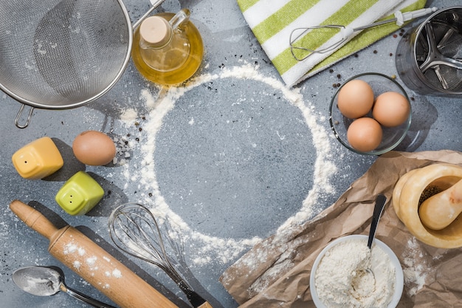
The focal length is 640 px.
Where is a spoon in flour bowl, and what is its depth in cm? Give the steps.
Location: (376, 223)
Edge pixels: (367, 272), (380, 194)
Span in pixels = sqrt((380 - 367)^2 + (272 - 194)^2) = 79 px
True span: about 10.7 cm
Depth = focal length * true span / span in pixels = 640 * 10.7 / 79 = 86.7 cm
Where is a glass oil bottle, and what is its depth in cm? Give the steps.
Location: (167, 48)
Edge pixels: (156, 83), (181, 9)
Span in pixels = sqrt((181 - 156)^2 + (83 - 9)^2) = 78 px
True span: about 10.9 cm
Depth = focal length * true span / span in pixels = 640 * 10.9 / 78 = 89.4 cm
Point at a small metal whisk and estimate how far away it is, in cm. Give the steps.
Location: (331, 32)
Edge pixels: (291, 47), (435, 9)
Span in pixels = sqrt((435 - 291)^2 + (47 - 9)^2) = 149 px
True span: about 21.6 cm
Depth = focal length * true span / span in pixels = 640 * 21.6 / 149 = 92.8 cm
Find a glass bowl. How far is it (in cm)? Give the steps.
Location: (387, 131)
Edge pixels: (351, 150), (390, 77)
Span in pixels = sqrt((390 - 351)^2 + (150 - 77)^2) = 83 px
True span: about 11.6 cm
Depth = focal length * true span / span in pixels = 640 * 11.6 / 83 = 89.4 cm
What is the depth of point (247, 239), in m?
0.941
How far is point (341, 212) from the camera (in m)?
0.917
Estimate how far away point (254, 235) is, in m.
0.941
